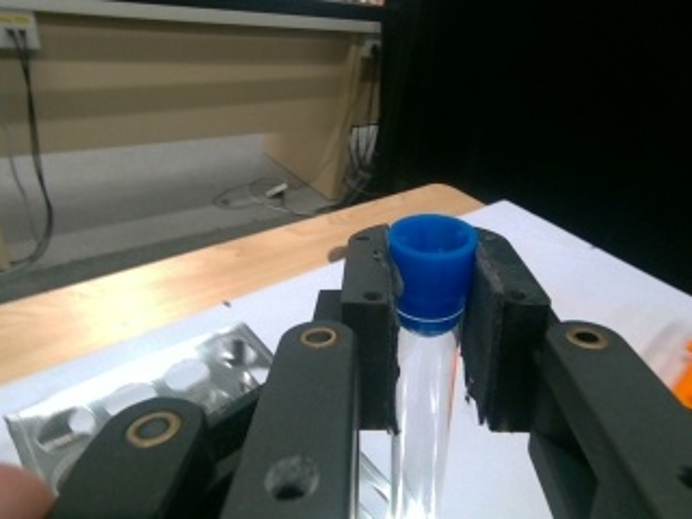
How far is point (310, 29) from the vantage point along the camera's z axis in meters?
1.585

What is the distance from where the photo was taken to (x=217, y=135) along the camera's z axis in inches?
63.40

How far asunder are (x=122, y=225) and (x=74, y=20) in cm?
68.5

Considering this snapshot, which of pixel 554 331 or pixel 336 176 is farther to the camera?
pixel 336 176

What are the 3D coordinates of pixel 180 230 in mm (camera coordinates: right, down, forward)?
(-583, -103, 1702)

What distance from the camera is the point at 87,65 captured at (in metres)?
1.272

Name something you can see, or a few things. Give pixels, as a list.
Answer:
- rack [150, 394]
- blue cap [433, 258]

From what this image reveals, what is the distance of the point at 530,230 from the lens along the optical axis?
1.760ft

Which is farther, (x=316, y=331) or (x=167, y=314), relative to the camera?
(x=167, y=314)

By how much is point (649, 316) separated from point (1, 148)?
1469 millimetres

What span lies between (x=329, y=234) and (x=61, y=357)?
0.271m

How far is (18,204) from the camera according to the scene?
146.4 centimetres

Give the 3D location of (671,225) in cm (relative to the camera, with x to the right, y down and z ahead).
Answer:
(71.4, -7.4, 98.0)

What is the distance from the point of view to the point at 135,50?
132.0cm

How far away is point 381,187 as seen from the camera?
1555 mm

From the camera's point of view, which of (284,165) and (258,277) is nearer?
(258,277)

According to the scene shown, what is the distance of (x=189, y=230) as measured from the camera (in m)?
1.708

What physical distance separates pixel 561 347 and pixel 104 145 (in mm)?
1568
